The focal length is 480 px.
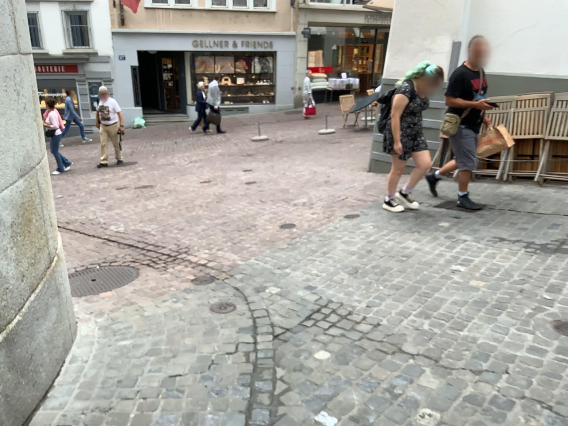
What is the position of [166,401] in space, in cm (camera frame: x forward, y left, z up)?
(218, 52, -86)

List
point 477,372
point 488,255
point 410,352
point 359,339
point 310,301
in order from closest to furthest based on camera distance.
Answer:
point 477,372, point 410,352, point 359,339, point 310,301, point 488,255

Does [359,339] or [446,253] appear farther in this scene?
[446,253]

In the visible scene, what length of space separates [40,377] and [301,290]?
1806mm

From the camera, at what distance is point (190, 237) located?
16.1 ft

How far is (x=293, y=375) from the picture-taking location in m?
2.39

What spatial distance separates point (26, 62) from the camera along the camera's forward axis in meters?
2.09

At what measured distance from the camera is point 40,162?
7.26 feet

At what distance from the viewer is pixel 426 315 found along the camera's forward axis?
2863 millimetres

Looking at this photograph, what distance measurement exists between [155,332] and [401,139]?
10.1 ft

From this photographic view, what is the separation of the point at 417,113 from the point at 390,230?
1.17m

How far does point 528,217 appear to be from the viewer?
4523mm

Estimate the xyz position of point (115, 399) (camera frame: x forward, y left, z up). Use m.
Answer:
(2.19, 0.75, -0.85)

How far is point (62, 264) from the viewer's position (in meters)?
2.44

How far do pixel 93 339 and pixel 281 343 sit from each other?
111 cm

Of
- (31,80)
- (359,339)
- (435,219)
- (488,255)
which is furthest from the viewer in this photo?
(435,219)

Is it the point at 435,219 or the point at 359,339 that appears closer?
the point at 359,339

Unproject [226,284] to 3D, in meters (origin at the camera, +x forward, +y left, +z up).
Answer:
(3.71, 0.41, -0.55)

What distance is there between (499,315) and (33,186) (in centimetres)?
257

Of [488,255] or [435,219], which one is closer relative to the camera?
[488,255]

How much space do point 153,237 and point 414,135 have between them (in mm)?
2846

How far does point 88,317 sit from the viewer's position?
3.19m

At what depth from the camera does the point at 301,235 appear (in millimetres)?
4680
